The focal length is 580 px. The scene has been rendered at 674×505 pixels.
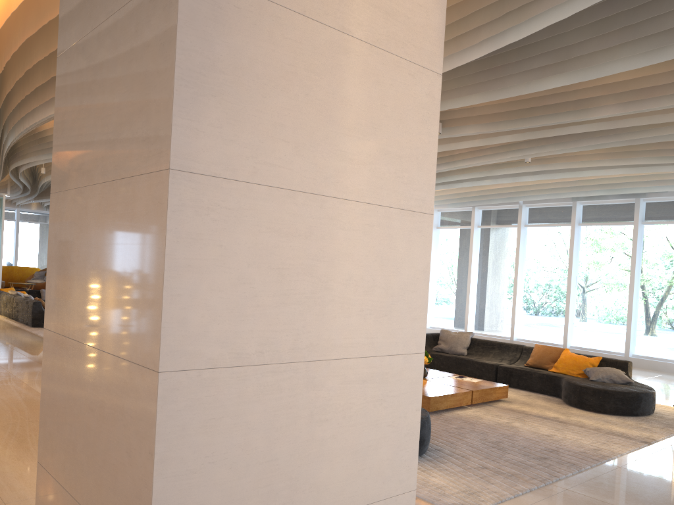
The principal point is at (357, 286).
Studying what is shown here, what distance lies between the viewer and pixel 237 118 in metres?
1.93

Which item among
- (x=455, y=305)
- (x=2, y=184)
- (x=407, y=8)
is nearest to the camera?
(x=407, y=8)

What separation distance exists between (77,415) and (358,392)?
1126 millimetres

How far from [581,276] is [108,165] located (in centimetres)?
1254

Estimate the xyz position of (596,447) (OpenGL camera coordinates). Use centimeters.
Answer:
(236, -160, -577)

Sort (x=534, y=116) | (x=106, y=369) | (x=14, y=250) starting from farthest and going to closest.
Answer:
(x=14, y=250), (x=534, y=116), (x=106, y=369)

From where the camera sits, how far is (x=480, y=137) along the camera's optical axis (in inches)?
322

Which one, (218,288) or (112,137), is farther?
(112,137)

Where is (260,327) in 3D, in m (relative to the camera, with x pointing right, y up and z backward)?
(-0.34, -0.15, -2.04)

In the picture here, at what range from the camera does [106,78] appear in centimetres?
220

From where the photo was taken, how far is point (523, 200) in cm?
1349

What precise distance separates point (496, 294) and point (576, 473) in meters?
10.1

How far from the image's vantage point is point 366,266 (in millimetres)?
2361

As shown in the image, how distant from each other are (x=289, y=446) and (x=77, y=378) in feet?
3.00

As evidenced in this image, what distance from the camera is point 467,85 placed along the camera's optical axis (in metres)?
6.31

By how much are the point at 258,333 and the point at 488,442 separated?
4.27 meters

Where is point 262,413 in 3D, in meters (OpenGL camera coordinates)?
(-0.33, -0.45, -2.06)

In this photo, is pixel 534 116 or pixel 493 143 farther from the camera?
pixel 493 143

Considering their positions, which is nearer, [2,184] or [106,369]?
[106,369]

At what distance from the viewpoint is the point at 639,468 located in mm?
5223

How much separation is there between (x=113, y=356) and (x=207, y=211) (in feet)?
2.13

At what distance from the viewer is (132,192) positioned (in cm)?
198

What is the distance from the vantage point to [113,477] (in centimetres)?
203
